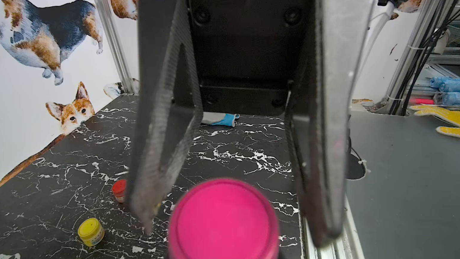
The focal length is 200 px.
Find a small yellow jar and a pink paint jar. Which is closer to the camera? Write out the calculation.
Small yellow jar: pixel (91, 231), depth ≈ 35.6 cm
Pink paint jar: pixel (222, 228), depth ≈ 6.1 cm
Comparison: 6.1 < 35.6
Closer: pink paint jar
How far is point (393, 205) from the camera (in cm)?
41.4
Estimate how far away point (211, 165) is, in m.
0.515
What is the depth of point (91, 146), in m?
0.592
